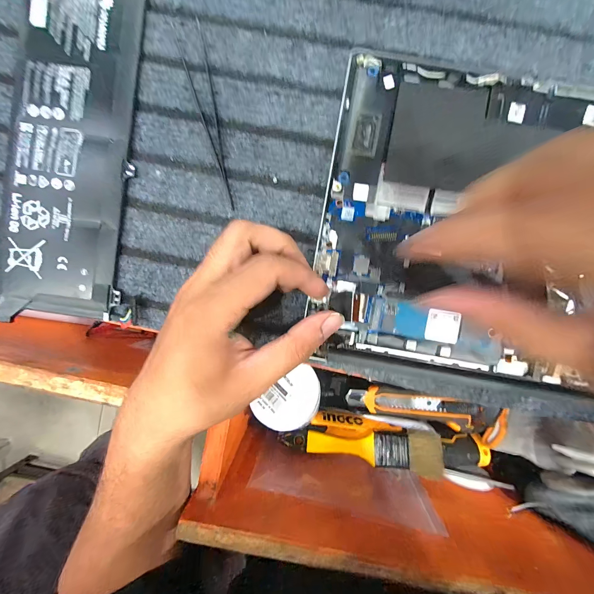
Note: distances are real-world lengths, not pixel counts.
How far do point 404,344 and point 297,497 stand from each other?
19.7 centimetres

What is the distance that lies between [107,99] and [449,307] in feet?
0.873

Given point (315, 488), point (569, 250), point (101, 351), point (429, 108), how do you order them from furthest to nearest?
point (101, 351) → point (315, 488) → point (429, 108) → point (569, 250)

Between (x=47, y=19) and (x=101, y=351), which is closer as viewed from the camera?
(x=47, y=19)

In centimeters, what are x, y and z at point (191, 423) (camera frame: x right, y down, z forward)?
(-5.8, 7.1, 15.5)

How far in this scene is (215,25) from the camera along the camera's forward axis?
0.667 ft

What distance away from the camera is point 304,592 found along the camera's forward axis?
26.7 cm

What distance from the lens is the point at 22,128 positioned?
0.666 feet

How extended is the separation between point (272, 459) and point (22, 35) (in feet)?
1.428

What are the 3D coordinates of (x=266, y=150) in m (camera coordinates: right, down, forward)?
(-0.022, -0.108, 0.205)

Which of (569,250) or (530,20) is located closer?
(569,250)

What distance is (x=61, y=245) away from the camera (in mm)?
204

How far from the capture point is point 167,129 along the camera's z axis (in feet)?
0.680

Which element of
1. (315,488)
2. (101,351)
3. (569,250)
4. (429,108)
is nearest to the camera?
(569,250)

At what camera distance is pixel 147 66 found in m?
0.205

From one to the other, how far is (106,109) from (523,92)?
293 mm

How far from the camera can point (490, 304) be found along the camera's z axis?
0.112 m

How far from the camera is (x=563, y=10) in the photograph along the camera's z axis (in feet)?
0.642

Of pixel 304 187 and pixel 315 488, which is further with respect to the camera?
pixel 315 488

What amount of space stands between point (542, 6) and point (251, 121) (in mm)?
221

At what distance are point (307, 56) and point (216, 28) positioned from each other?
0.070 metres

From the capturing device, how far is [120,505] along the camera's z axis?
179 millimetres

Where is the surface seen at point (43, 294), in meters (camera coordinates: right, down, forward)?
(-0.188, -0.002, 0.206)
